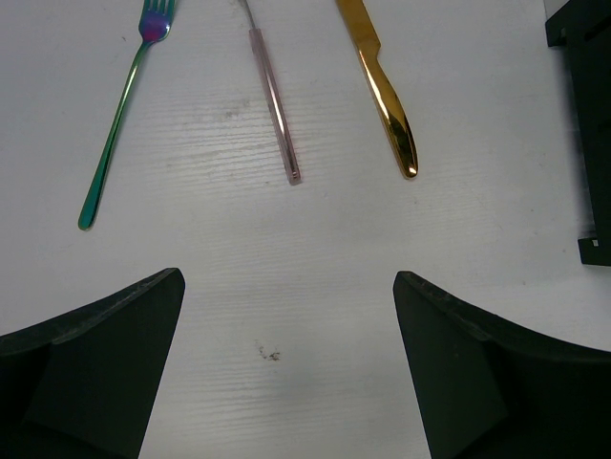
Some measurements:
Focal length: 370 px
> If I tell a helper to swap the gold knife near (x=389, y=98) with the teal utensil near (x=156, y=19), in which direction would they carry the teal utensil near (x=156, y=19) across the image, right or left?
right
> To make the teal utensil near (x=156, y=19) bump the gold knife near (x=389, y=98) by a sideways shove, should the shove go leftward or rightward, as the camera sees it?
rightward
